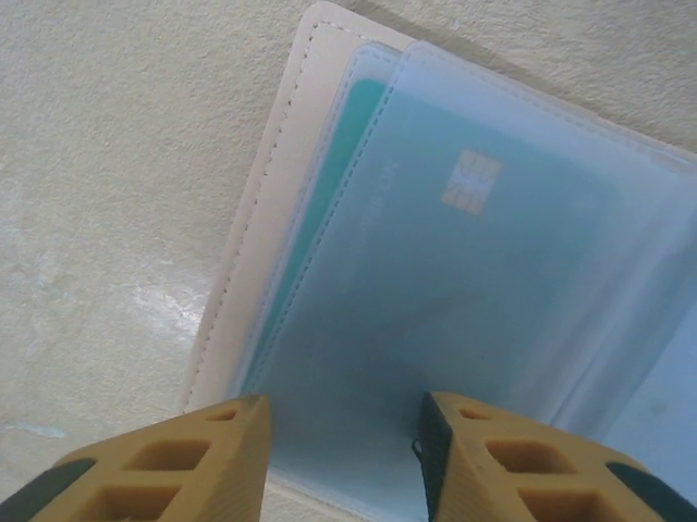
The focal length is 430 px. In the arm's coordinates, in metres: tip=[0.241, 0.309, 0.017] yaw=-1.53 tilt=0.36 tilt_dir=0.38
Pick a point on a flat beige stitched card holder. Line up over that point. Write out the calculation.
Flat beige stitched card holder: pixel (256, 250)
Where the gripper would land: (350, 408)
Offset right in the picture ≈ -0.023 m
Offset up in the picture ≈ 0.035 m
Picture right, in the arm's axes = (cos(yaw), sin(yaw)) = (cos(-1.53), sin(-1.53)) = (0.041, -0.999)
Picture up, in the arm's axes = (-sin(yaw), cos(yaw)) = (0.999, 0.041)
Move = offset right · picture right + offset up · picture up = -0.023 · (0.041, -0.999) + 0.035 · (0.999, 0.041) = (0.034, 0.024) m
New position = tip + move = (0.241, 0.309) + (0.034, 0.024) = (0.275, 0.333) m
Length of the move = √(0.034² + 0.024²) = 0.042 m
Already lined up (within 0.02 m)? 0.042 ≥ 0.02, so no
